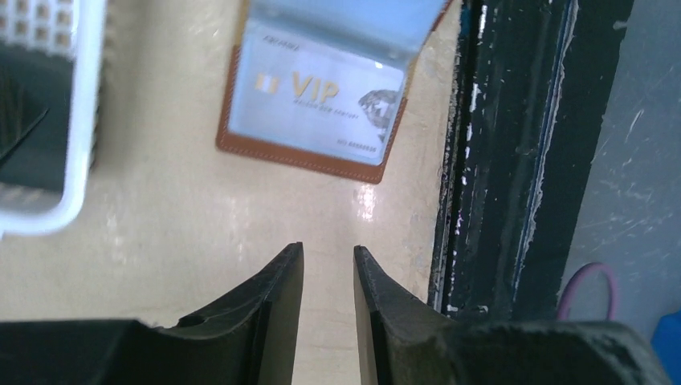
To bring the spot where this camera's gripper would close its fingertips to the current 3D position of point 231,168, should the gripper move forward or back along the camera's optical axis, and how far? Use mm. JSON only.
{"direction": "forward", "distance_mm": 55}

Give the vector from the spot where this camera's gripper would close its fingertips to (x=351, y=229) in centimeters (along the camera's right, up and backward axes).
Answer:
(1.2, 0.1, -9.0)

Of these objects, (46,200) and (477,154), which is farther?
(477,154)

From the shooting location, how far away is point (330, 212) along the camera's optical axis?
0.755 feet

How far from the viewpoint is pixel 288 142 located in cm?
20.2

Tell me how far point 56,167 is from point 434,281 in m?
0.246

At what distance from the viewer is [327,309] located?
0.255 meters

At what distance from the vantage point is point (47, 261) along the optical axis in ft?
0.636

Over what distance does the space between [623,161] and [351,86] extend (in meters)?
0.235

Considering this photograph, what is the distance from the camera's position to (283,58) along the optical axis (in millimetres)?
184

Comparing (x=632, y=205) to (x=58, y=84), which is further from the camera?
(x=632, y=205)

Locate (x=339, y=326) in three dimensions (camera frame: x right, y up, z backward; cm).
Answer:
(-0.5, -10.1, -26.4)

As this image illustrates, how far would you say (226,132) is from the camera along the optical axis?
0.194 metres

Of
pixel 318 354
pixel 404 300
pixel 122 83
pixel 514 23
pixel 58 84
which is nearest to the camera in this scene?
pixel 404 300

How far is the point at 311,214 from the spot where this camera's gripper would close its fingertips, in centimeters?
8.1

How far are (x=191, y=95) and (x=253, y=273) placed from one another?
0.117 meters

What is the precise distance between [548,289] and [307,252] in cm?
21.8

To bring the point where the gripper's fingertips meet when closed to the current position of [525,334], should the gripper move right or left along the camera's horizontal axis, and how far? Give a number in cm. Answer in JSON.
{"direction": "right", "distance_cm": 2.5}

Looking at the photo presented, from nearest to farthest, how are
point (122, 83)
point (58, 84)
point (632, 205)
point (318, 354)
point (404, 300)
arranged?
1. point (404, 300)
2. point (58, 84)
3. point (122, 83)
4. point (318, 354)
5. point (632, 205)

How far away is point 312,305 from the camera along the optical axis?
0.251 m

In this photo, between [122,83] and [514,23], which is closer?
[122,83]

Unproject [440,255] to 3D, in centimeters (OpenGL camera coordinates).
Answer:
(7.3, -4.6, -26.6)

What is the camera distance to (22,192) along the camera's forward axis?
150mm

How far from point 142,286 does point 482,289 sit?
9.89 inches

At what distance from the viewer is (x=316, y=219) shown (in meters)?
0.229

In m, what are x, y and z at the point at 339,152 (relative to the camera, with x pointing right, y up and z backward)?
(-0.004, 0.026, -0.210)

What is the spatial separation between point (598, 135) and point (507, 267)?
0.123 metres
